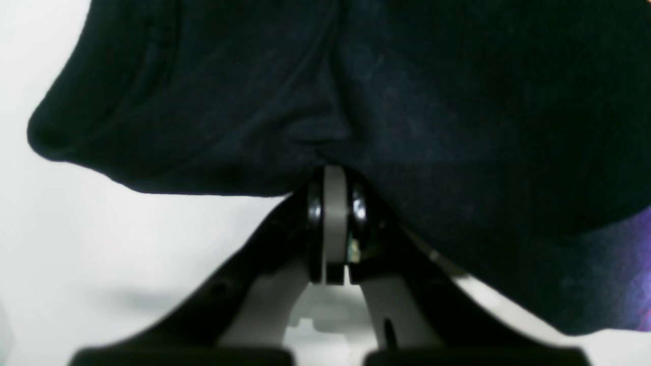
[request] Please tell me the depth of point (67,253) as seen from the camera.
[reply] About 186mm.
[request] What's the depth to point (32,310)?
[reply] About 203mm.
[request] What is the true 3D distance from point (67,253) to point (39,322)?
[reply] About 73mm.
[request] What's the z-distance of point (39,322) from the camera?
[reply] About 205mm.
